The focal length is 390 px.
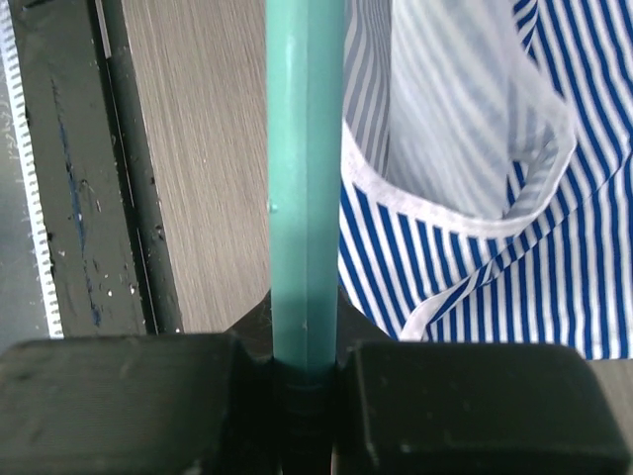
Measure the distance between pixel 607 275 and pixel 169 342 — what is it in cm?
30.0

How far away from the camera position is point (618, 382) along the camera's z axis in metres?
0.254

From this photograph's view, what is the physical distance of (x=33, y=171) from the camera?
16.43 inches

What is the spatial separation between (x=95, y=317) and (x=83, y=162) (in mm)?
159

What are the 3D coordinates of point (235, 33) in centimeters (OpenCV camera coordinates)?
(-7.3, -18.1, 34.2)

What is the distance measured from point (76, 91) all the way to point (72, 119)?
29 millimetres

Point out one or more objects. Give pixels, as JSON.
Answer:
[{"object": "hanger", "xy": [305, 198]}]

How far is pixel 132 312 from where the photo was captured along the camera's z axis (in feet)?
1.245

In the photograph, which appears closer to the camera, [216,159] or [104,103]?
[216,159]

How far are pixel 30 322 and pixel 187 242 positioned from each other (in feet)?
0.724

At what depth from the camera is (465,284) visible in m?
0.252

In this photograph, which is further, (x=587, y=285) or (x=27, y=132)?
(x=27, y=132)

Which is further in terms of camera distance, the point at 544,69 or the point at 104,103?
the point at 104,103

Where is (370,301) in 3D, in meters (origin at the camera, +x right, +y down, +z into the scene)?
(0.036, 0.044, 0.263)

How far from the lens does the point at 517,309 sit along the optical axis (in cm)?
27.1

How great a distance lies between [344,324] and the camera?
0.308 feet

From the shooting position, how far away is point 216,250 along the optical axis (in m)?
0.350

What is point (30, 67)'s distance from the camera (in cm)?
41.7
